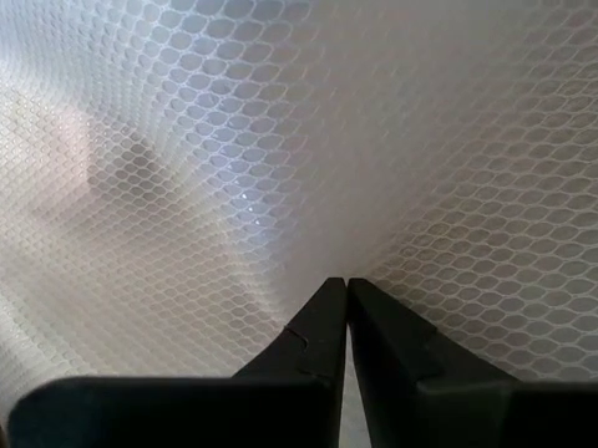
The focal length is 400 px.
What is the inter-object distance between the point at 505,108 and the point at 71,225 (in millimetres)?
151

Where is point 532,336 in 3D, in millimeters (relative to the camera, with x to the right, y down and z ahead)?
(51, 25, 86)

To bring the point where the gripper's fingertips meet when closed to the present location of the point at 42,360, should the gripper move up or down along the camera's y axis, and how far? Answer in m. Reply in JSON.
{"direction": "down", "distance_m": 0.034}

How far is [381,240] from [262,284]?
0.127 feet

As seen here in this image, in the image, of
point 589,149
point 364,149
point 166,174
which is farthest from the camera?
point 166,174

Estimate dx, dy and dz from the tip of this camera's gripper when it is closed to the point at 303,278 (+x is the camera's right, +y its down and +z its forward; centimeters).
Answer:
(-1.2, -0.5, 0.5)

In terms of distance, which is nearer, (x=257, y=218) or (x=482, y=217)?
(x=482, y=217)

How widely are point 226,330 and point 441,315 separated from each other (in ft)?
0.214

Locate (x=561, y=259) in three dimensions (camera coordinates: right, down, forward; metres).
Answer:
(0.055, 0.007, 0.082)

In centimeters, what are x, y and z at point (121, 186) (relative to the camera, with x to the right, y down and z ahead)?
(-6.2, -1.3, 14.2)

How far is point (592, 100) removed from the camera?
8.1 centimetres

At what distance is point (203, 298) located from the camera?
0.427ft

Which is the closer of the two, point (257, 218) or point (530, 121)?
point (530, 121)

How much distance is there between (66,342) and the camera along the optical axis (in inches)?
6.11

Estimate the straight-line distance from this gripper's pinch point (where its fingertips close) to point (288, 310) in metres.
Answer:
0.019

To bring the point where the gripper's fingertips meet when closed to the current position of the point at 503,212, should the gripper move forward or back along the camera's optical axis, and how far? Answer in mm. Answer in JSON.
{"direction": "back", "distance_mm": 22}

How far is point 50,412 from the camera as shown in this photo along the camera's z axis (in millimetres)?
35

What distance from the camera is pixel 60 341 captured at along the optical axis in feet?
0.514

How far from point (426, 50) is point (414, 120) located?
0.052 ft

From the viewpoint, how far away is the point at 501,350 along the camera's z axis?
0.294ft

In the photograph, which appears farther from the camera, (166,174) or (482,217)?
(166,174)

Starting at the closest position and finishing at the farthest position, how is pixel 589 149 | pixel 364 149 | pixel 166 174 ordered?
pixel 589 149 → pixel 364 149 → pixel 166 174

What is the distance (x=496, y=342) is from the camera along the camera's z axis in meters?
0.090

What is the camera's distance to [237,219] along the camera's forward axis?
0.121 meters

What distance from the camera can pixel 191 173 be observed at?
0.413 ft

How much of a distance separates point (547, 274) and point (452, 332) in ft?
0.082

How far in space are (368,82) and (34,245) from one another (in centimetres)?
14.6
